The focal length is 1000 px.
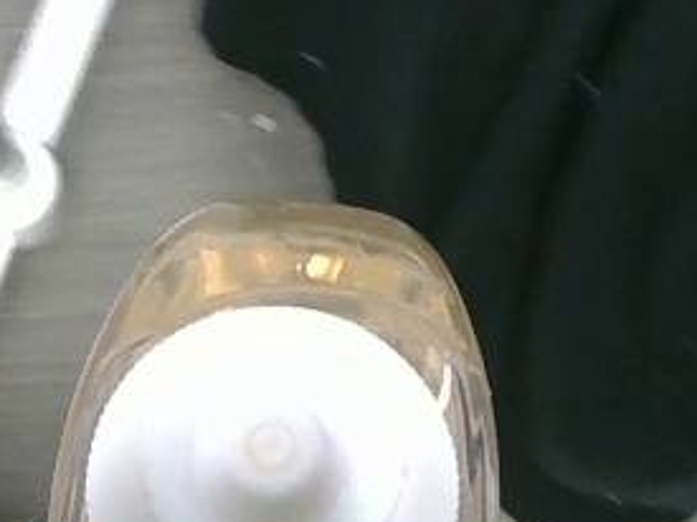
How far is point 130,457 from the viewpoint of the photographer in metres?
0.106

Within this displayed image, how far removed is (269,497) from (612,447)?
25.3cm

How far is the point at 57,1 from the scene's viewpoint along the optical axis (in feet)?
1.777

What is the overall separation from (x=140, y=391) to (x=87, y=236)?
0.429 metres

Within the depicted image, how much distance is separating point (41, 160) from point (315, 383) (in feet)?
1.401

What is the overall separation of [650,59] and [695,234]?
4.4cm

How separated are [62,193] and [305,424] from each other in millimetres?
451

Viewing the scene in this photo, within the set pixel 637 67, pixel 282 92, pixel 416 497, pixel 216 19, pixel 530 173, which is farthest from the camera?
pixel 282 92

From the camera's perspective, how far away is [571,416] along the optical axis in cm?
34.3

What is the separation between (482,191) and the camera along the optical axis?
0.338 m

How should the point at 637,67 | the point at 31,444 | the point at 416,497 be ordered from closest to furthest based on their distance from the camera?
the point at 416,497 < the point at 637,67 < the point at 31,444

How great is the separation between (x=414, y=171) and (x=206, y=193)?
0.184 metres

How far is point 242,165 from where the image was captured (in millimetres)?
542

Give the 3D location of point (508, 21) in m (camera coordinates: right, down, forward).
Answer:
(0.045, -0.068, 0.302)

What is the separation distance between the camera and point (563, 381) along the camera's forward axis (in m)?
0.338

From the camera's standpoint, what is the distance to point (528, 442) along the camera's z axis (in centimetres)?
38.7

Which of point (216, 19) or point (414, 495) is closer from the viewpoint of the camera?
point (414, 495)

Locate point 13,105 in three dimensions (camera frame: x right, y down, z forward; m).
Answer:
(-0.173, -0.080, 0.519)

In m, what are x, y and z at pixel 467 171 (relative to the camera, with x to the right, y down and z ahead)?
(0.040, -0.029, 0.350)

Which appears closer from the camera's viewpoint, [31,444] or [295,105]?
[31,444]

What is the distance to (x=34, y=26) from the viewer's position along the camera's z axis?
56.7 centimetres

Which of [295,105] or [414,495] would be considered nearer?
[414,495]

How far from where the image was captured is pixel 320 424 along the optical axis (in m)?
0.107
